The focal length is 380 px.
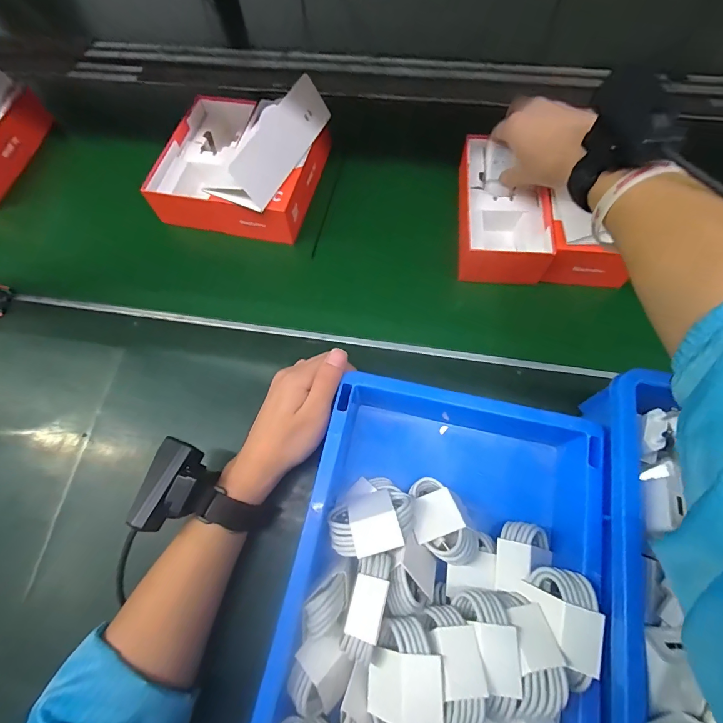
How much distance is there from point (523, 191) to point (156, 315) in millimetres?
445

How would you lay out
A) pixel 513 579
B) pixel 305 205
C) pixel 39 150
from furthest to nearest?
pixel 39 150 > pixel 305 205 > pixel 513 579

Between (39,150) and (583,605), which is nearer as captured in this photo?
(583,605)

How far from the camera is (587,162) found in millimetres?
298

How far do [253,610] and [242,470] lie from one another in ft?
0.434

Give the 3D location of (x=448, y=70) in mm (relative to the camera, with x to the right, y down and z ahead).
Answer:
(136, -453, 591)

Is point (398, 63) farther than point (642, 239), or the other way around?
point (398, 63)

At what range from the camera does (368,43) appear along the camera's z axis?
998mm

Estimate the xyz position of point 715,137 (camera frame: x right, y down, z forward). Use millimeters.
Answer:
(497, -313, 533)

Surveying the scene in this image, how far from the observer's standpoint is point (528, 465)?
0.343 meters

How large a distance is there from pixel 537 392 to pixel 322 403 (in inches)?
8.32

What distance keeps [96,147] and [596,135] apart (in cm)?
76.2

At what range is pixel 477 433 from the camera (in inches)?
13.85

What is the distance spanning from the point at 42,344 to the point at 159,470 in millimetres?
244

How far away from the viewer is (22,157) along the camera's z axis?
21.35 inches

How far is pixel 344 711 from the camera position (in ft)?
0.791

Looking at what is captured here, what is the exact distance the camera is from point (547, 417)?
30.5 cm

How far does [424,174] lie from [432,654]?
532 millimetres

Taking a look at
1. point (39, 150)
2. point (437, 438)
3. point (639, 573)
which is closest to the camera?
point (639, 573)

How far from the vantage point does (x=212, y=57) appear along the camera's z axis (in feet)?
2.124

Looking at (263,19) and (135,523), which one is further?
(263,19)

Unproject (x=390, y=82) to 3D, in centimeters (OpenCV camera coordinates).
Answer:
(4.5, -44.1, 59.9)

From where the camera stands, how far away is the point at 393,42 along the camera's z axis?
3.221 ft
